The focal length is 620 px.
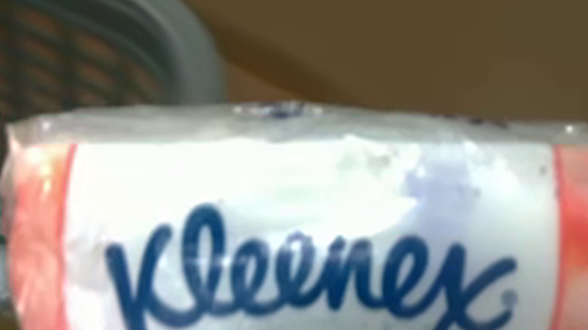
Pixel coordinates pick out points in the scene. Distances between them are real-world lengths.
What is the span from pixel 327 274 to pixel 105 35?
0.310 m

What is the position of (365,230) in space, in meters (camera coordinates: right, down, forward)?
(0.006, 0.005, 0.048)

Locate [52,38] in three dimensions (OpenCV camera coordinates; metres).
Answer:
(-0.131, -0.069, 0.347)

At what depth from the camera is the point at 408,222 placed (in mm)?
48

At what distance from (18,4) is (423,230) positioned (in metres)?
0.339

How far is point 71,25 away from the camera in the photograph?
0.334m

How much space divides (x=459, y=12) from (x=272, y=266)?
0.492 m

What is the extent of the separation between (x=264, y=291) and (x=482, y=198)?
0.062ft

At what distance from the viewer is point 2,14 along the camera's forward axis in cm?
34.6

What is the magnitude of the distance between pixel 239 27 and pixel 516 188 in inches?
23.22

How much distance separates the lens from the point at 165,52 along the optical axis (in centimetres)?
31.4

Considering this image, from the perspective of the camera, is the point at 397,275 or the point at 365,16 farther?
the point at 365,16

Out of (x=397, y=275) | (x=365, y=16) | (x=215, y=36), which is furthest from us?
(x=215, y=36)

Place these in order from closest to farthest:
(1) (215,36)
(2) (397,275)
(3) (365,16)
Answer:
(2) (397,275)
(3) (365,16)
(1) (215,36)

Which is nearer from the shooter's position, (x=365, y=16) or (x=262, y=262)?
(x=262, y=262)

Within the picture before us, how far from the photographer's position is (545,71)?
512 mm

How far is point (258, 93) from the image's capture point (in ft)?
2.182

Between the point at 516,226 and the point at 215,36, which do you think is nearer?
the point at 516,226

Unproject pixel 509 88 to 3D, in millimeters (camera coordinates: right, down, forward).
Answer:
(193, -69, 541)

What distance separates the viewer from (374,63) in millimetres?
585

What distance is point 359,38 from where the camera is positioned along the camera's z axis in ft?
1.869

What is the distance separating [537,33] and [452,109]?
0.123 metres

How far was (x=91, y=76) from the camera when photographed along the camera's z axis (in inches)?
14.17
